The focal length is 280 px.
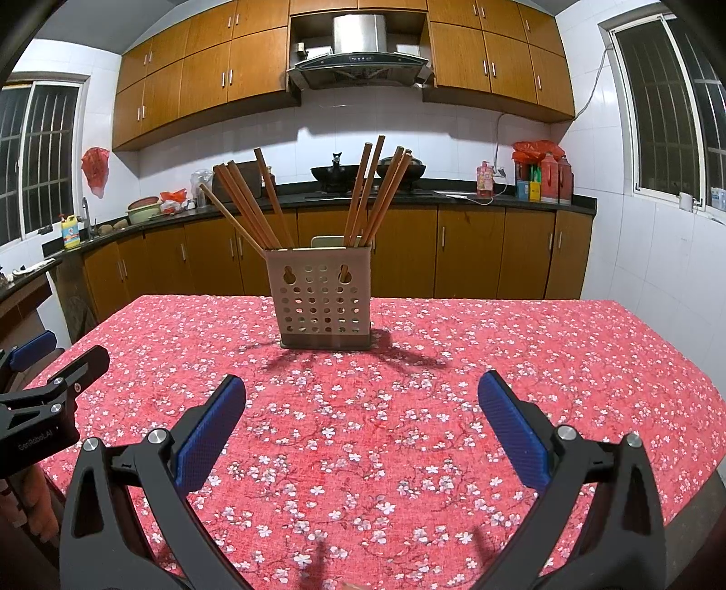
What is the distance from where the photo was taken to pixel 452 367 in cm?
34.0

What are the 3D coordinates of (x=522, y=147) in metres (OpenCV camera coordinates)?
(1.231, -1.131, 1.673)

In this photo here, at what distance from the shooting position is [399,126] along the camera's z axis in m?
1.76

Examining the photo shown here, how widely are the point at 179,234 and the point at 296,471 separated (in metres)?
1.78

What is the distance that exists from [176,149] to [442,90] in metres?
2.16

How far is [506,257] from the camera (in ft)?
5.01

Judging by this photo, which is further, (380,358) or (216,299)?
(216,299)

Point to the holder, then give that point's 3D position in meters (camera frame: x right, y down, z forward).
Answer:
(322,302), at (-0.052, 0.009, 0.360)

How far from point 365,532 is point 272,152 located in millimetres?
2197

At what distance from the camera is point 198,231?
4.858 feet

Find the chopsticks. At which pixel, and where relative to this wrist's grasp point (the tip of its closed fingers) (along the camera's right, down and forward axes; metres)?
(253, 204), offset (-0.125, -0.139, 0.163)

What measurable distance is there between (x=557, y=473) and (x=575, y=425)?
263mm

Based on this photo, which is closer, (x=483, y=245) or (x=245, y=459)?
(x=245, y=459)

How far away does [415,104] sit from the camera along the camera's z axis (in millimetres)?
1691

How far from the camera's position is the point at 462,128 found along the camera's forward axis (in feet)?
5.72

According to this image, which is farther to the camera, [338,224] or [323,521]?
[338,224]

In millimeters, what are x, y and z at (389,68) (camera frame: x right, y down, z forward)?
(168, -1407, 1315)

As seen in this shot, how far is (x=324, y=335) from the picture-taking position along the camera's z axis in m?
0.38

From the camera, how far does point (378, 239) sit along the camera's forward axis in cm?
151.1
